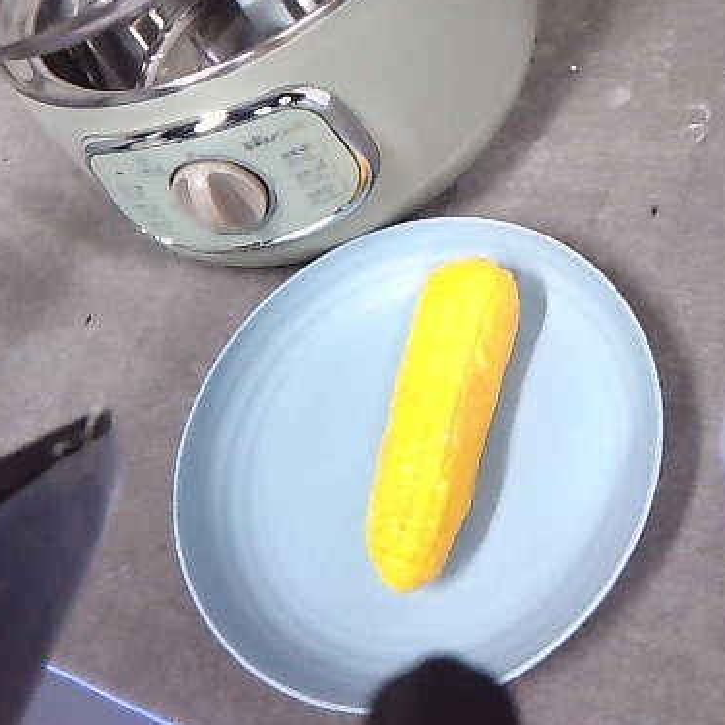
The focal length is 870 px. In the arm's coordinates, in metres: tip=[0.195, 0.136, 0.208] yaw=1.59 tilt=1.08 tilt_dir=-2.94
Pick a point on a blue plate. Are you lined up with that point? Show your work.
Blue plate: at (588, 481)
Where the gripper would land if lowered straight down: (618, 715)
Gap right in the image ≈ 0.000 m
Gap up in the image ≈ 0.076 m
Image right, in the arm's axes = (cos(yaw), sin(yaw)) = (cos(1.59), sin(1.59)) = (-0.019, 1.000)
Image up, in the arm's axes = (-sin(yaw), cos(yaw)) = (-1.000, -0.019)
Move = gap right * image right + gap up * image up = 0.000 * (-0.019, 1.000) + 0.076 * (-1.000, -0.019) = (-0.076, -0.001) m
New position = tip + move = (0.195, 0.136) + (-0.076, -0.001) = (0.119, 0.135) m
Length of the move = sqrt((-0.076)^2 + (-0.001)^2) = 0.076 m
Lined up (within 0.02 m)? 0.076 >= 0.02, so no
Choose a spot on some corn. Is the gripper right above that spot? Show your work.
Corn: at (446, 415)
Where the gripper would land if lowered straight down: (618, 715)
Gap right in the image ≈ -0.044 m
Gap up in the image ≈ 0.094 m
Image right, in the arm's axes = (cos(yaw), sin(yaw)) = (cos(1.59), sin(1.59)) = (-0.019, 1.000)
Image up, in the arm's axes = (-sin(yaw), cos(yaw)) = (-1.000, -0.019)
Move = gap right * image right + gap up * image up = -0.044 * (-0.019, 1.000) + 0.094 * (-1.000, -0.019) = (-0.093, -0.046) m
New position = tip + move = (0.195, 0.136) + (-0.093, -0.046) = (0.102, 0.090) m
Length of the move = sqrt((-0.093)^2 + (-0.046)^2) = 0.104 m
Lined up (within 0.02 m)? 0.104 >= 0.02, so no
